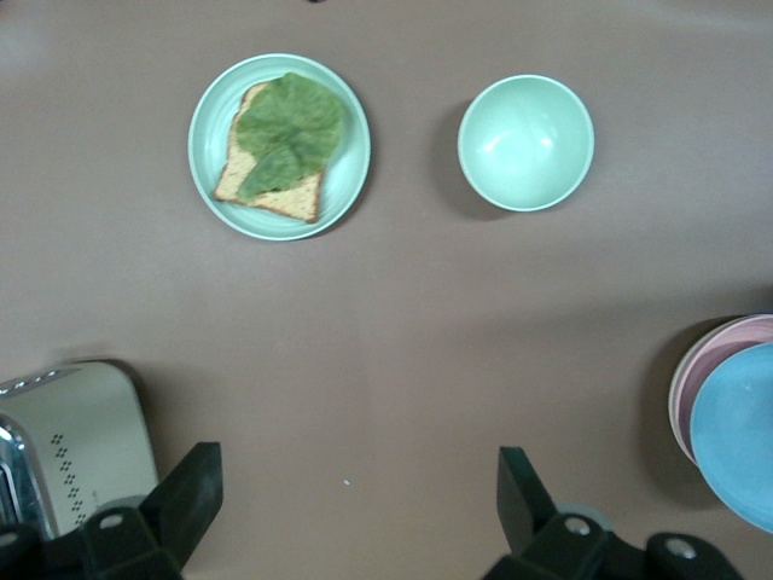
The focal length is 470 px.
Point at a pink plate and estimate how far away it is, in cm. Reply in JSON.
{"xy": [737, 335], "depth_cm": 51.6}
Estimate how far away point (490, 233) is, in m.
0.532
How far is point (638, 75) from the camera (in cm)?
50.8
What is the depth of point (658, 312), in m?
0.536
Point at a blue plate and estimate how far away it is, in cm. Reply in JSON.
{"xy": [219, 105], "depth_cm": 51.4}
